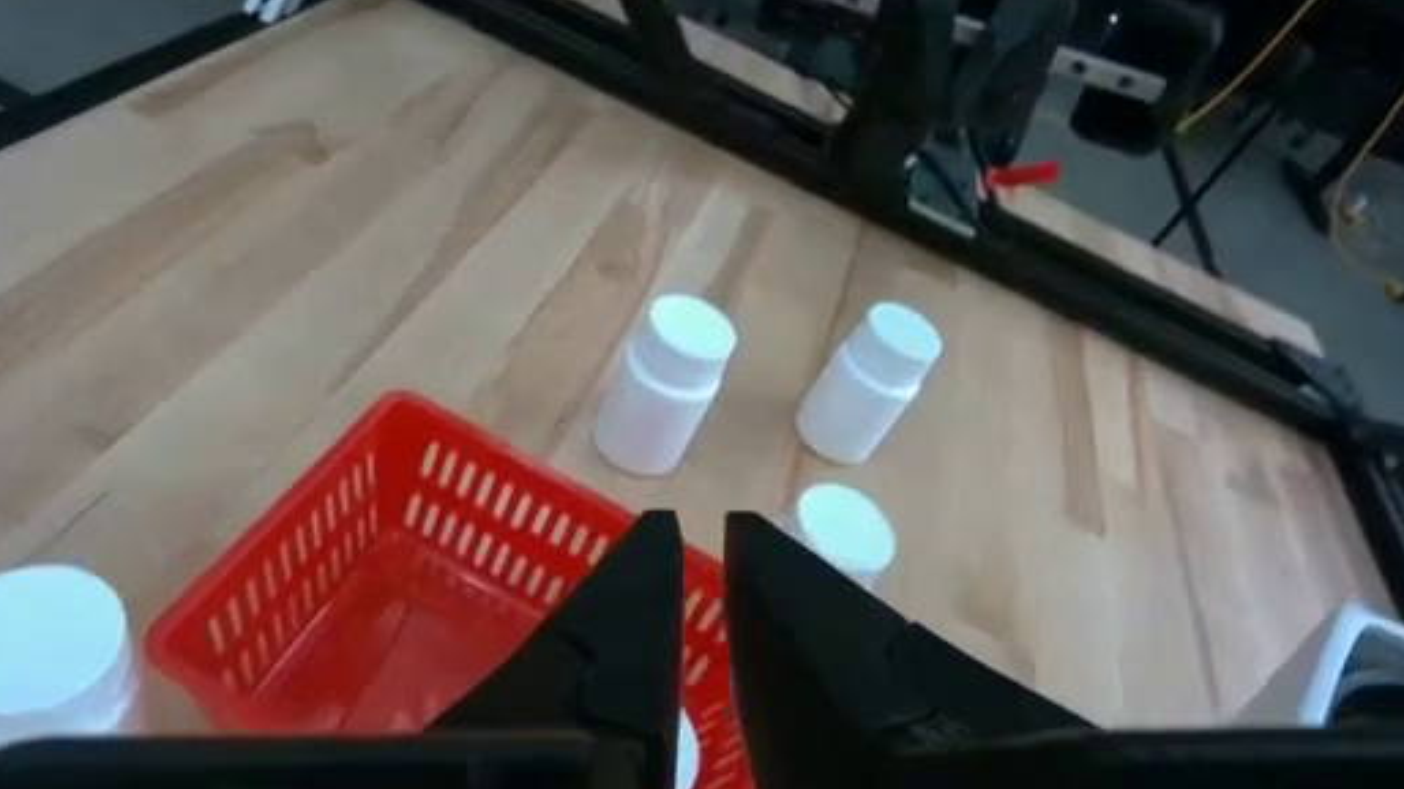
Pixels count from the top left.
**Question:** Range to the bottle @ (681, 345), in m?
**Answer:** About 0.331 metres from the camera.

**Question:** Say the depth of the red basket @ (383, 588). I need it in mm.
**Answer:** The depth is 298 millimetres.

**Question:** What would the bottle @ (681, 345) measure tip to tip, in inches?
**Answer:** It's 3.0 inches long.

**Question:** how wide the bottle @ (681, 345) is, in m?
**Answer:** Something like 0.037 metres.

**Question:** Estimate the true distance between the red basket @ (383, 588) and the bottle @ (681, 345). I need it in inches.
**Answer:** Roughly 5.3 inches in a straight line.

